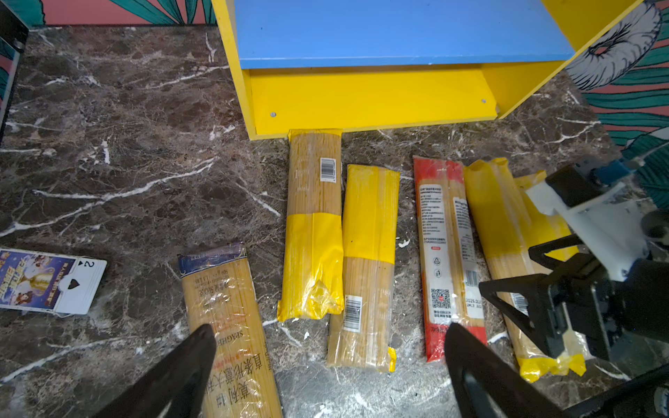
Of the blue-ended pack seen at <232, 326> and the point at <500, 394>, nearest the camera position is the point at <500, 394>.
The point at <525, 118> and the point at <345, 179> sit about 430 millimeters from each other.
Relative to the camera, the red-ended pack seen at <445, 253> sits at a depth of 339 millimeters.
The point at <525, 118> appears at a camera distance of 500 millimeters.
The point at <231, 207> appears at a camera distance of 345 millimeters.
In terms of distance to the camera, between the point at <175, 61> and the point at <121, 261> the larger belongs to the point at <175, 61>.
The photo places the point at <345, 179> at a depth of 389 millimeters.
